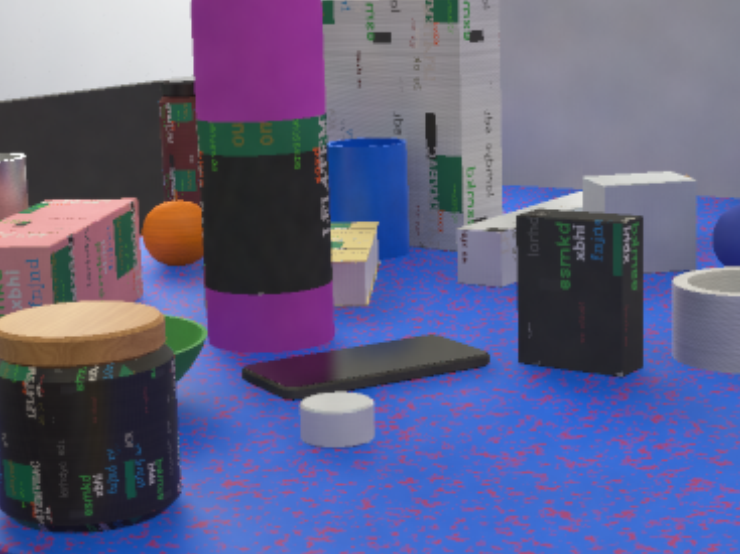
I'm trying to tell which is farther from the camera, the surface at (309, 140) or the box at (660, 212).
Looks like the box at (660, 212).
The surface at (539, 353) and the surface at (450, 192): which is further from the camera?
It's the surface at (450, 192).
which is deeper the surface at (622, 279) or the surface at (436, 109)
My answer is the surface at (436, 109).
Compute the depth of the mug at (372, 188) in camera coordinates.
Maybe 1.41 m.
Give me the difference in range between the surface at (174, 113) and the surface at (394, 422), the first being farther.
The surface at (174, 113) is 0.58 m farther back.
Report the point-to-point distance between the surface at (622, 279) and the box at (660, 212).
roughly 0.33 m
